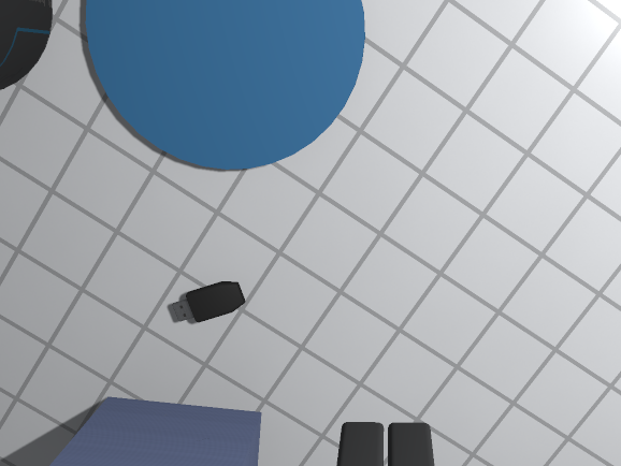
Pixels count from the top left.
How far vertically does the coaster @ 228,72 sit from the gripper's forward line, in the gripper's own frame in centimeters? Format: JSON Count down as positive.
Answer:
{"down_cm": -8.2}
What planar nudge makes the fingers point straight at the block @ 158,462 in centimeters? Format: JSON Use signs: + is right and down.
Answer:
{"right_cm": -8.3, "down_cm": 5.5}
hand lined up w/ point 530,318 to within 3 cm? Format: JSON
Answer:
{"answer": false}
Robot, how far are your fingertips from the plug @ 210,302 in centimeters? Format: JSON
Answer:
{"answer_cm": 14.5}
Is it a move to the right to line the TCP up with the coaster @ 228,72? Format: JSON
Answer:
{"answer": false}
